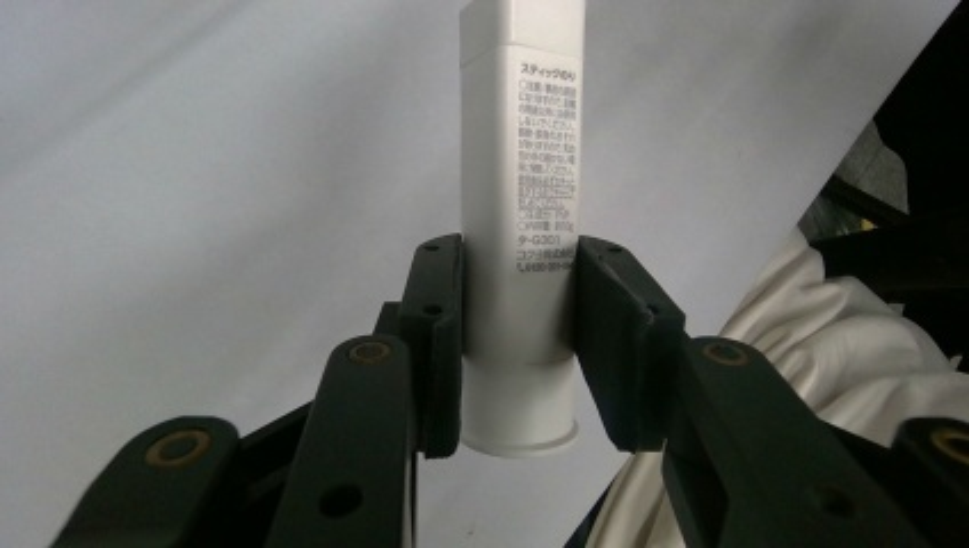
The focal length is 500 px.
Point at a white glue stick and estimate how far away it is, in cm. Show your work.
Pixel: (519, 172)
Edges: (462, 229), (574, 229)
Apparent span = 574 - 462 = 112 px
True span ≈ 2.2 cm
Distance from the camera = focal length · true span / apparent span = 500 · 2.2 / 112 = 9.8 cm
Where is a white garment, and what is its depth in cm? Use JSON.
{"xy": [823, 332], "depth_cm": 30.9}
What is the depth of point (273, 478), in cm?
6.2
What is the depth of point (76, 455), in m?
0.125
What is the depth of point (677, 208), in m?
0.210
